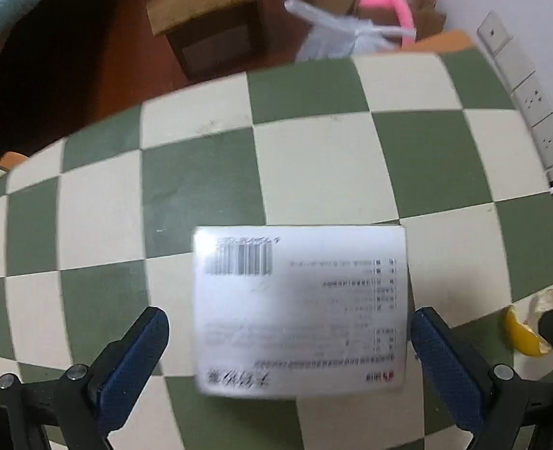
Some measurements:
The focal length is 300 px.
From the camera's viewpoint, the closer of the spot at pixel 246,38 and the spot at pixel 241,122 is the spot at pixel 241,122.
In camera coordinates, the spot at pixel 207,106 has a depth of 189 mm.
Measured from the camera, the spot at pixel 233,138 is 183 mm away.
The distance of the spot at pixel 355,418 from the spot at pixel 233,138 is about 193 mm.
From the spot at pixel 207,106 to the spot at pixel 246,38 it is 613 mm.
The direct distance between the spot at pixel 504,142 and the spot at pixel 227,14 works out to 617 mm.
